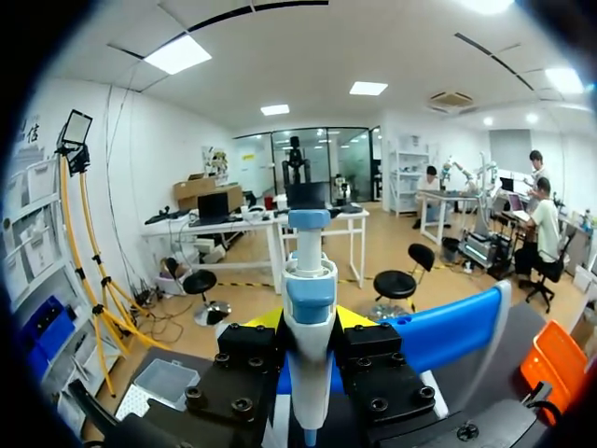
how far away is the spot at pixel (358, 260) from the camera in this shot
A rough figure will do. 2.4 m from the camera.
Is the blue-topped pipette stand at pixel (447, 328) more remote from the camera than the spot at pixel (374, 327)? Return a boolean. true
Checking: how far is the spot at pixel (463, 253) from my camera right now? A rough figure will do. I'd say 2.1 m.
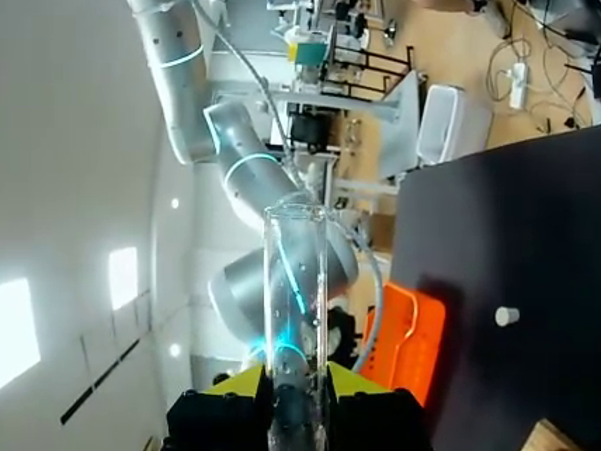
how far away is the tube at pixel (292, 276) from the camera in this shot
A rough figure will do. 0.1 m from the camera.
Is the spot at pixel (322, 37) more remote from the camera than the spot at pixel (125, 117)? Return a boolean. true
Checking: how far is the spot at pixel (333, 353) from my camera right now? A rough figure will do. I'd say 2.2 m.
